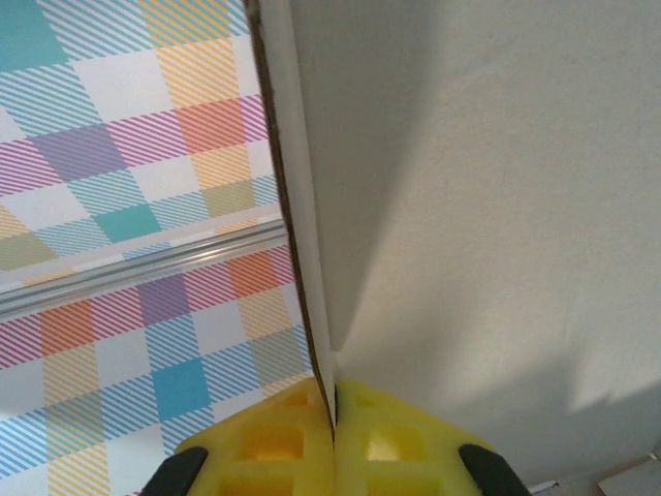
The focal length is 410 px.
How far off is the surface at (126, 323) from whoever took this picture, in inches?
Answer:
Approximately 29.5 inches.
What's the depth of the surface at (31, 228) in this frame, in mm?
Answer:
Approximately 620 millimetres.
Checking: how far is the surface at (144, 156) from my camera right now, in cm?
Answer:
Approximately 57.7 centimetres.
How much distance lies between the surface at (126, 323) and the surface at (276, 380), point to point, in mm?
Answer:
Approximately 299 millimetres.
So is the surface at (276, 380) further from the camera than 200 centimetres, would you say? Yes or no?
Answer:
No.
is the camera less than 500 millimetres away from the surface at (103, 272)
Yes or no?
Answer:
No.
